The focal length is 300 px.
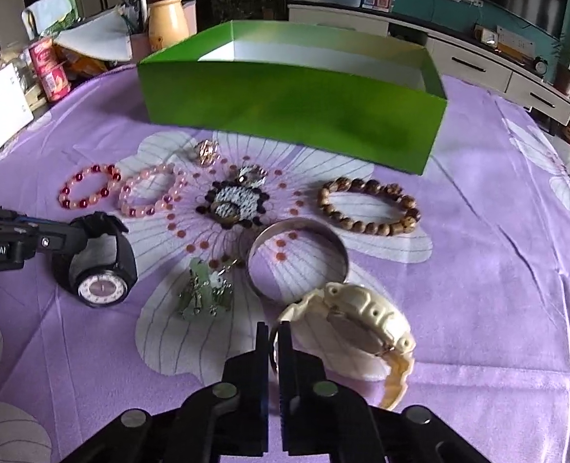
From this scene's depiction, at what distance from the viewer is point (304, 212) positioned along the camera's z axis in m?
0.205

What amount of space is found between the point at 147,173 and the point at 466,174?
0.287 meters

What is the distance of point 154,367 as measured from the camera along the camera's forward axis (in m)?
0.131

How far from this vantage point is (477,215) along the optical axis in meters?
0.212

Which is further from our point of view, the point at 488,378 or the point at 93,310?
the point at 93,310

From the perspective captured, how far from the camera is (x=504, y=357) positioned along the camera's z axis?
134 mm

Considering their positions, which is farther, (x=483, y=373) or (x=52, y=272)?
(x=52, y=272)

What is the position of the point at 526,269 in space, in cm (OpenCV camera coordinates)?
(19.0, 2.5, 17.7)

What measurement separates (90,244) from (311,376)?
0.554ft

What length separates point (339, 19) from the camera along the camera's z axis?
4.750ft

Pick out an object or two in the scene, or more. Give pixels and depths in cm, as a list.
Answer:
- black watch (101,273): 13.9 cm
- cream watch (356,312): 11.7 cm

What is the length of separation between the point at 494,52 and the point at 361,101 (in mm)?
1922

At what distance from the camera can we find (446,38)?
52.19 inches

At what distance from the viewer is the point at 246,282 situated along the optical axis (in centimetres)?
16.8

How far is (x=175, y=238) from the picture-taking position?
0.616ft

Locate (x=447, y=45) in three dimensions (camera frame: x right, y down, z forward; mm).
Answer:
(978, -1136, 1347)

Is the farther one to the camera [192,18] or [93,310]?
[192,18]
